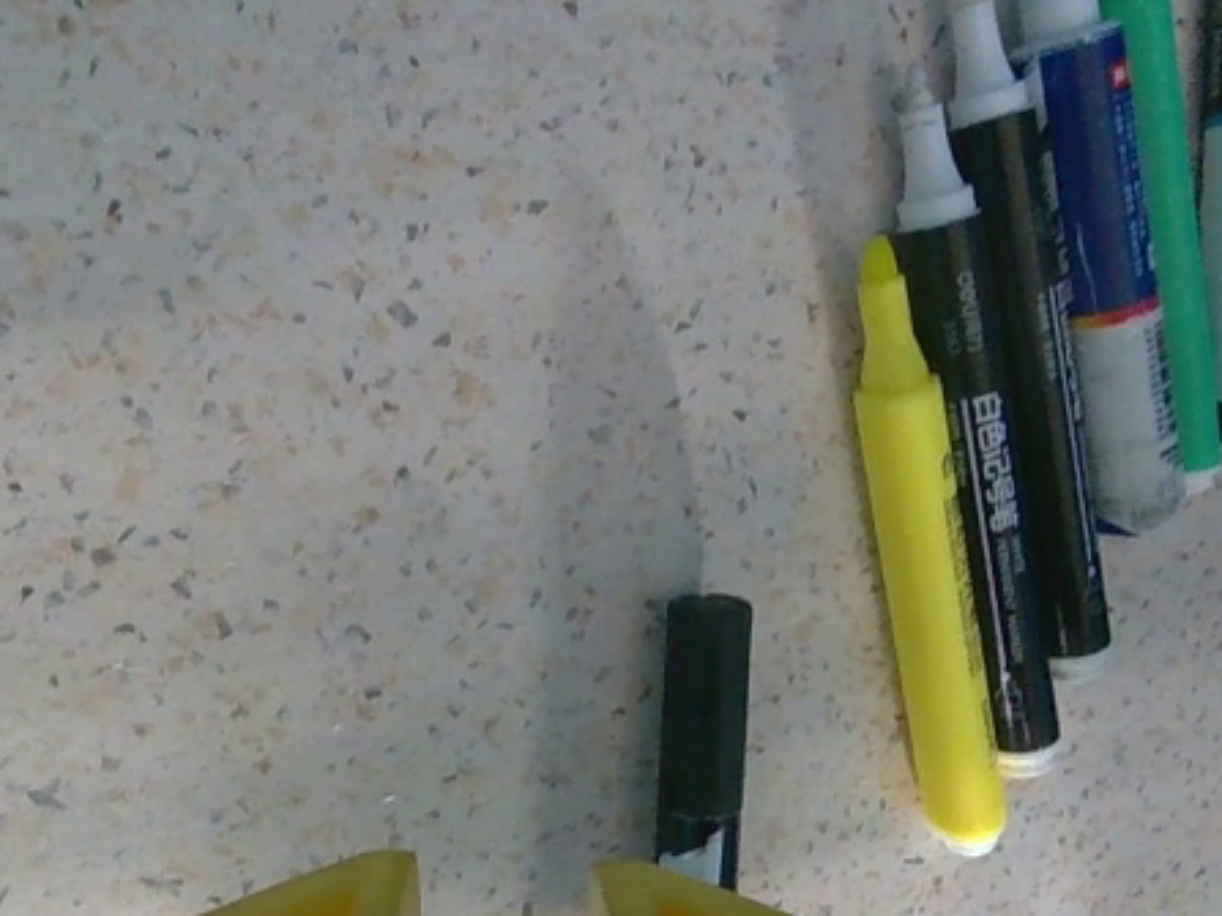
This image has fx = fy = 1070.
Question: After an up-down flip of the picture, where would the white cap near (988,88) sit relative to the black cap near (709,641): right or left?
Answer: right

Question: Which of the black cap near (709,641) or the white cap near (988,88) does not have the other one to its right, from the camera's view?
Answer: the white cap

Question: Ranked by vertical place in the image, with rank 1 nearest the top edge, which of the black cap near (709,641) or the white cap near (988,88) has the lower-numbered rank?
Answer: the white cap

Question: If you swept your eyes down from the top edge of the picture, which of the white cap near (988,88) or the black cap near (709,641) would you come to first?
Answer: the white cap

